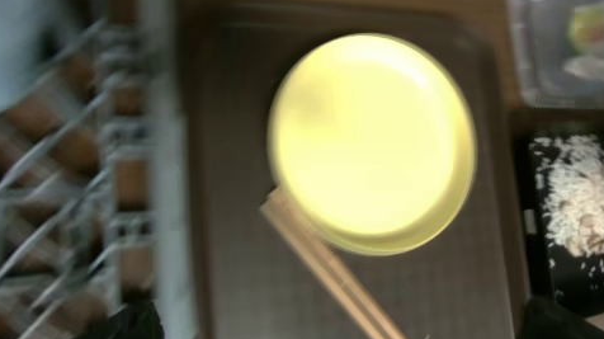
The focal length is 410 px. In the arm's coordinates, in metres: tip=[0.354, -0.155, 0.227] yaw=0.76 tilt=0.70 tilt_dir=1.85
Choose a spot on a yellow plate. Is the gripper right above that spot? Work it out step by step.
Yellow plate: at (372, 132)
Where the gripper would land: (221, 263)
Gap right in the picture ≈ 0.124 m
Gap up in the picture ≈ 0.111 m
Picture right, in the arm's axes = (cos(yaw), sin(yaw)) = (cos(0.76), sin(0.76)) = (0.725, 0.689)
Picture up, in the arm's axes = (-sin(yaw), cos(yaw)) = (-0.689, 0.725)
Move = gap right × picture right + gap up × picture up = 0.124 × (0.725, 0.689) + 0.111 × (-0.689, 0.725) = (0.013, 0.166) m
Target = tip + move = (0.354, -0.155) + (0.013, 0.166) = (0.367, 0.011) m
Distance to move = √(0.013² + 0.166²) = 0.167 m
Lined up (within 0.02 m)? 0.167 ≥ 0.02, so no
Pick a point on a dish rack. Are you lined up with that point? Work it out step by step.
Dish rack: at (45, 219)
Where the gripper would land: (221, 263)
Gap right in the picture ≈ -0.114 m
Gap up in the picture ≈ 0.031 m
Picture right, in the arm's axes = (cos(yaw), sin(yaw)) = (cos(0.76), sin(0.76)) = (0.725, 0.689)
Picture up, in the arm's axes = (-sin(yaw), cos(yaw)) = (-0.689, 0.725)
Move = gap right × picture right + gap up × picture up = -0.114 × (0.725, 0.689) + 0.031 × (-0.689, 0.725) = (-0.104, -0.056) m
Target = tip + move = (0.354, -0.155) + (-0.104, -0.056) = (0.250, -0.211) m
Distance to move = √((-0.104)² + (-0.056)²) = 0.118 m
Lined up (within 0.02 m)? 0.118 ≥ 0.02, so no
